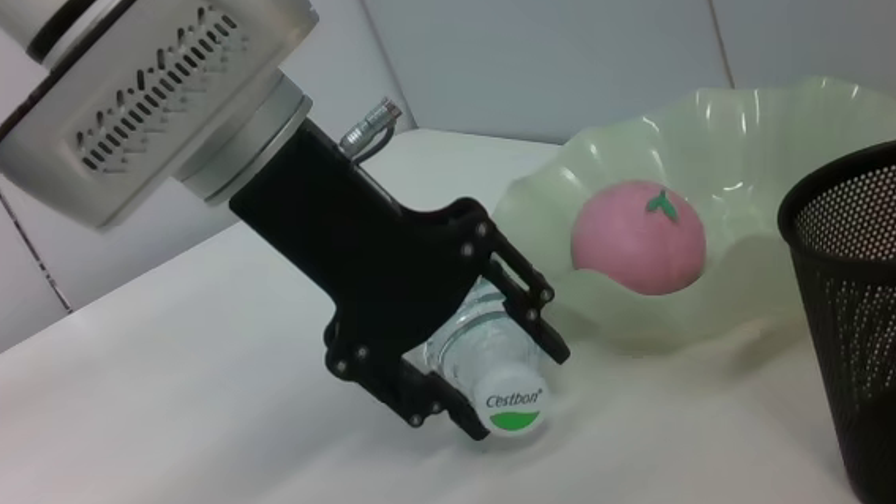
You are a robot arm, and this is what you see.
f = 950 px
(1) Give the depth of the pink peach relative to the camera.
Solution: 45.8cm or so.
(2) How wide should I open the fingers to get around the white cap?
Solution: Best guess: 3.0cm.
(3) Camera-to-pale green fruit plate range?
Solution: Close to 52.2cm.
